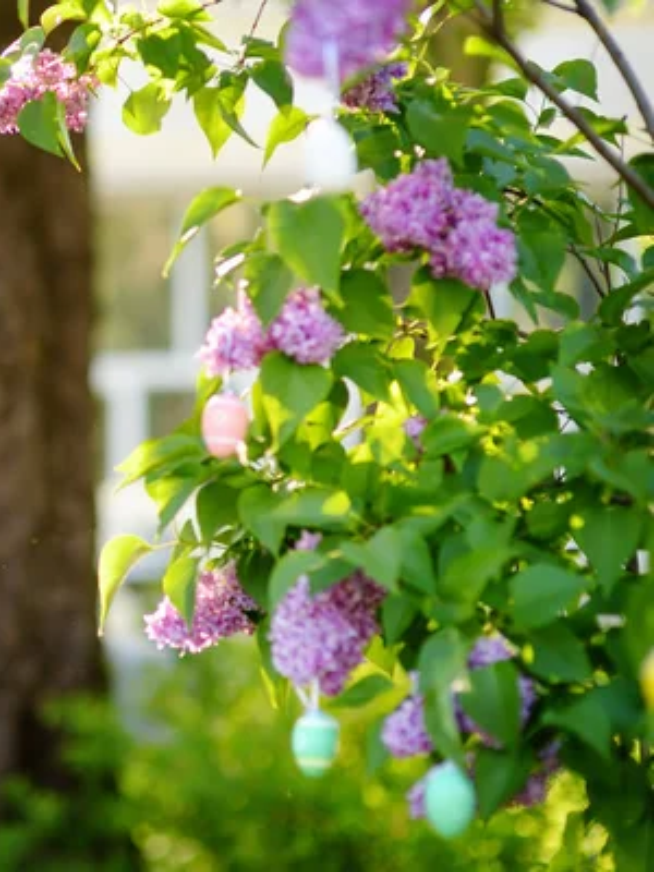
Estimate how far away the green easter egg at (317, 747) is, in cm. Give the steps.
Endpoints: (315, 708), (315, 777)
Physical size ≈ 8.1 cm
Size in the image = 777 - 708 = 69 px
Focal length ≈ 3440 px
Distance = focal length * physical size / size in the image = 3440 * 8.1 / 69 = 403.8 cm
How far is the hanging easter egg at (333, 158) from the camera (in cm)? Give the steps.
Endpoints: (329, 115), (329, 191)
Physical size ≈ 10.2 cm
Size in the image = 191 - 115 = 76 px
Distance = focal length * physical size / size in the image = 3440 * 10.2 / 76 = 461.7 cm
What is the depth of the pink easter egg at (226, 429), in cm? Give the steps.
Endpoints: (225, 392), (225, 458)
Physical size ≈ 8.0 cm
Size in the image = 458 - 392 = 66 px
Distance = focal length * physical size / size in the image = 3440 * 8.0 / 66 = 417.0 cm
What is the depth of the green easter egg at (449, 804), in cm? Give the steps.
Endpoints: (449, 760), (449, 838)
Physical size ≈ 8.4 cm
Size in the image = 838 - 760 = 78 px
Distance = focal length * physical size / size in the image = 3440 * 8.4 / 78 = 370.5 cm
